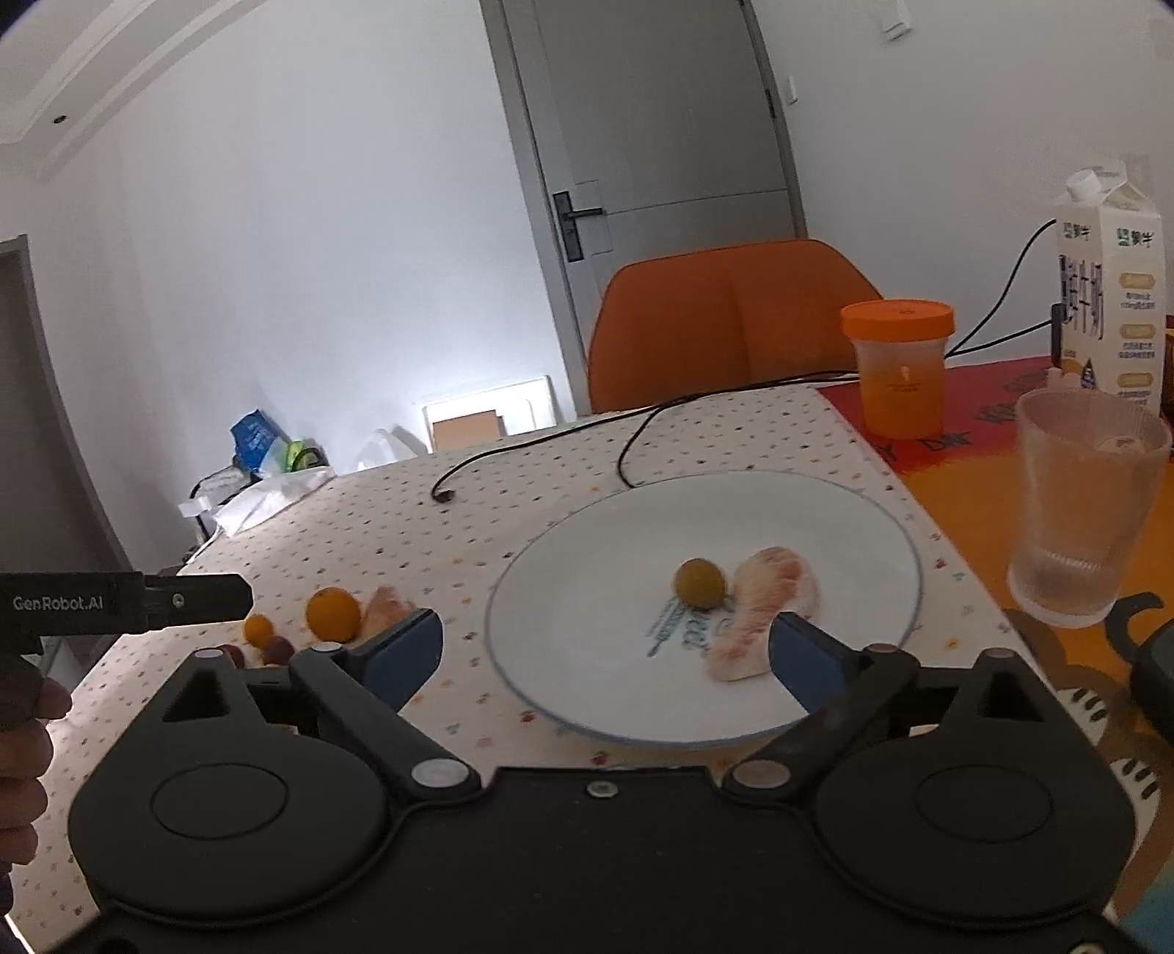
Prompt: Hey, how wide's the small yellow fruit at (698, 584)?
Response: 2.6 centimetres wide.

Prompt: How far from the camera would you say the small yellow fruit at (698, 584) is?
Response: It's roughly 26.8 centimetres from the lens.

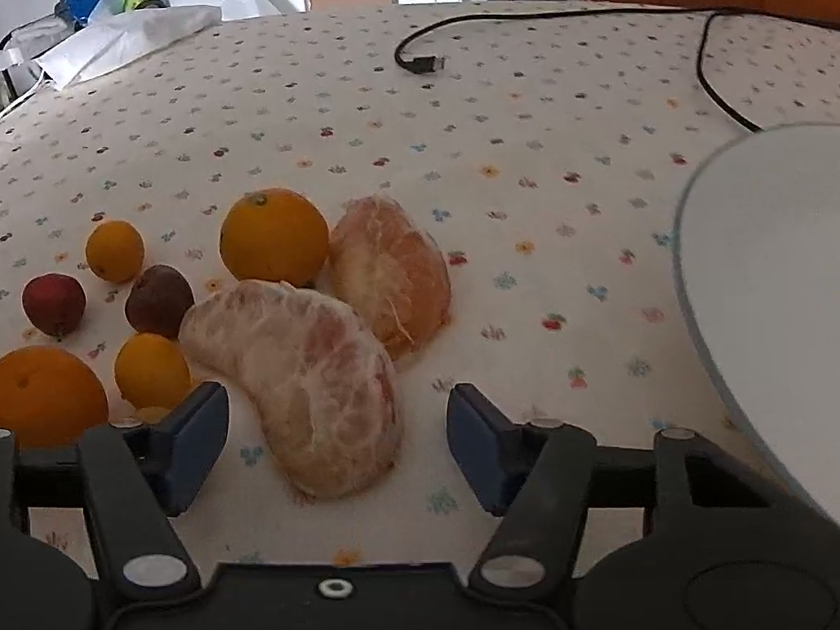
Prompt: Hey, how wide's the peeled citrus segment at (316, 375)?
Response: 3.9 centimetres wide.

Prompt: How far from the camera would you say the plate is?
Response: It's roughly 16.9 centimetres from the lens.

